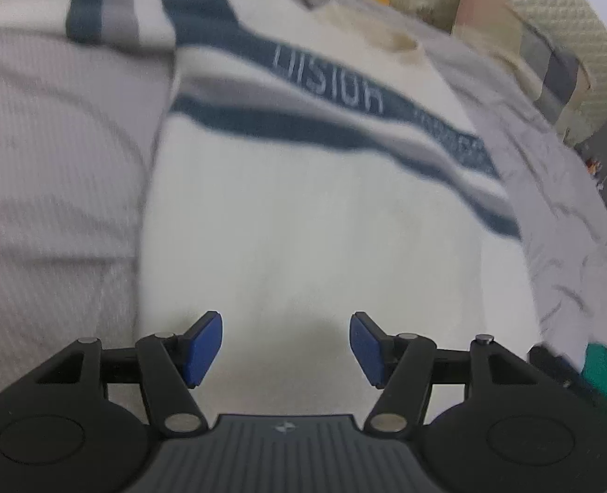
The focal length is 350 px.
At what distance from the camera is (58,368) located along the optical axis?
2.88 inches

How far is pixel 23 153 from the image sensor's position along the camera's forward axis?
0.184 metres

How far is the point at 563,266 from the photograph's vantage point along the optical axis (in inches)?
19.67

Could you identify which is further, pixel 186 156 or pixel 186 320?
pixel 186 156

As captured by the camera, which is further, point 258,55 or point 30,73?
point 258,55

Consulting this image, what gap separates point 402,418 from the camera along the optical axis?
6.3cm

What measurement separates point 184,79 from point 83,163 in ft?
0.444

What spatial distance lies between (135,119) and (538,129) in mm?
1008

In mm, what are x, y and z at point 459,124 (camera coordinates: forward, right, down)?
(474, 239, -183)

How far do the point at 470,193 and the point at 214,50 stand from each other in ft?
1.061

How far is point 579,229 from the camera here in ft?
2.191

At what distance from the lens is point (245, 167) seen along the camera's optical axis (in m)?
0.271

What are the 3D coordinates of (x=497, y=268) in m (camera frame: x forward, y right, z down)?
(0.367, 0.227, 0.026)

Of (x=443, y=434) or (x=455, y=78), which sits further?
(x=455, y=78)

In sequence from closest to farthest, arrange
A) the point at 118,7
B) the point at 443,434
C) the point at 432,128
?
the point at 443,434, the point at 118,7, the point at 432,128

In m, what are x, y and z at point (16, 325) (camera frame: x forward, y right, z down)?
(0.148, -0.164, 0.046)

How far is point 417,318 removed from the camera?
27.3 centimetres

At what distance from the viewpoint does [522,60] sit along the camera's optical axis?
82.9cm

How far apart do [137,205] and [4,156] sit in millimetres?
114

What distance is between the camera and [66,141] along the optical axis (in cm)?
20.8

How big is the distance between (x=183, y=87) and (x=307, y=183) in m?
0.145

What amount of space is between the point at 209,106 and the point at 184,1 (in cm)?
14.7

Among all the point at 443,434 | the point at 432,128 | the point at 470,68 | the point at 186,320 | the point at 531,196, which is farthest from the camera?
the point at 470,68
